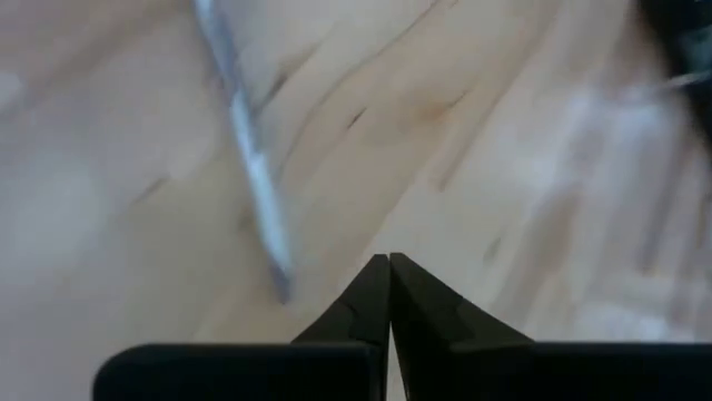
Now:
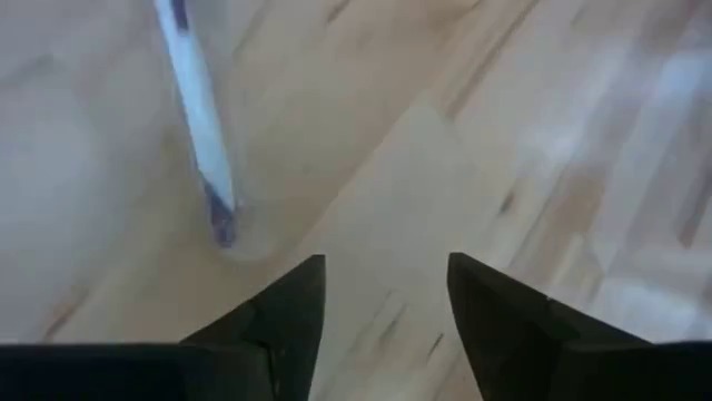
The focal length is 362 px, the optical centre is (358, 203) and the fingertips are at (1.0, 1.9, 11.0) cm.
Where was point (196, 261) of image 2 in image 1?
[261, 317]
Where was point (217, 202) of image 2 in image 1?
[276, 269]
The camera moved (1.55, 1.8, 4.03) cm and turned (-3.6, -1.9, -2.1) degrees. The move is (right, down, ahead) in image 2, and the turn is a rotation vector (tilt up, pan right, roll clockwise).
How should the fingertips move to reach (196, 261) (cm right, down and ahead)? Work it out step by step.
Match in image 1: (261, 317)
Lens distortion: small
With the camera's turn undone = (261, 317) rotated by (3.6, 1.9, 2.1) degrees = (272, 288)
Shift in x = 272 − 196 = 76 px
Pixels from centre = 272 − 358 = -86 px
Depth = (focal length × move right − pixels from centre × move ahead) / shift = (362 × 1.55 − (-86) × 4.03) / 76 = (561.1 − (-346.58)) / 76 = 907.68 / 76 = 11.9 cm
Right of the camera = (x − centre x) × depth / focal length = (196 − 358) × 11.9 / 362 = -5.3 cm
Down from the camera = (y − centre y) × depth / focal length = (261 − 203) × 11.9 / 362 = 1.9 cm
From the fingertips = (right, down, depth) − fingertips = (-5.3, 1.9, 11.9) − (1.0, 1.9, 11.0) = (-6.3, 0.0, 0.9) cm
Between the fingers? no
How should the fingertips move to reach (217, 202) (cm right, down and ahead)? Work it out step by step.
Match in image 1: (276, 269)
Lens distortion: small
With the camera's turn undone = (276, 269) rotated by (3.6, 1.9, 2.1) degrees = (287, 243)
Shift in x = 287 − 217 = 70 px
Pixels from centre = 287 − 358 = -71 px
Depth = (focal length × move right − pixels from centre × move ahead) / shift = (362 × 1.55 − (-71) × 4.03) / 70 = (561.1 − (-286.13)) / 70 = 847.23 / 70 = 12.1 cm
Right of the camera = (x − centre x) × depth / focal length = (217 − 358) × 12.1 / 362 = -4.7 cm
Down from the camera = (y − centre y) × depth / focal length = (202 − 203) × 12.1 / 362 = 0.0 cm
From the fingertips = (right, down, depth) − fingertips = (-4.7, 0.0, 12.1) − (1.0, 1.9, 11.0) = (-5.7, -1.9, 1.1) cm
Between the fingers? no
